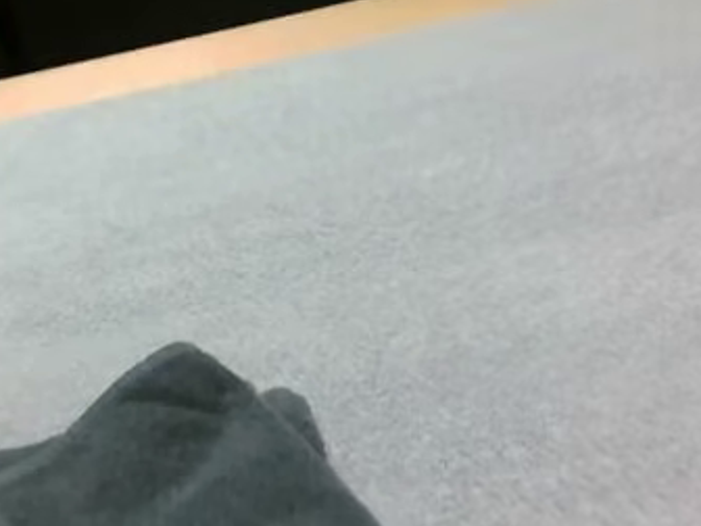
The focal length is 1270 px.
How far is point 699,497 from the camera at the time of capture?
517 mm

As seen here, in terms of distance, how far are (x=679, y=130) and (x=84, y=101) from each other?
37.9 cm

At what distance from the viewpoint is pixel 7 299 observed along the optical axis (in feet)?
2.250

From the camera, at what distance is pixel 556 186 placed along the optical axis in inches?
27.16

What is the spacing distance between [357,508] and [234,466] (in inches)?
2.16

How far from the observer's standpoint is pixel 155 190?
0.744 meters

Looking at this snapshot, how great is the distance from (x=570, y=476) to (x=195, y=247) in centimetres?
26.0

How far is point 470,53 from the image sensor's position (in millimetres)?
806

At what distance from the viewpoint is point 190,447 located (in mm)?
506

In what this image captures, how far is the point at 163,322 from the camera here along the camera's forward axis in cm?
65.3

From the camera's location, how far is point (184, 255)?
693 mm

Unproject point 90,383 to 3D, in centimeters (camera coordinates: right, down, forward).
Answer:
(-12.8, 5.9, 62.5)

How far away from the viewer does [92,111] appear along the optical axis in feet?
2.697

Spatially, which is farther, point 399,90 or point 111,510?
point 399,90

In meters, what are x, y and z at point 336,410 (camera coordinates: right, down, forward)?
(-0.006, 0.068, 0.586)

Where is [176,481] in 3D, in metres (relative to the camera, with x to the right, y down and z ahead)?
(-0.068, 0.085, 0.494)

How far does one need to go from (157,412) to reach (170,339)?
127 millimetres

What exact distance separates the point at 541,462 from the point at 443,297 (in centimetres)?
12.0

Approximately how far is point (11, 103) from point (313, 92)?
0.210m

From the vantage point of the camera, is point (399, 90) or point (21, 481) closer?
point (21, 481)

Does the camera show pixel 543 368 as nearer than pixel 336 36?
Yes
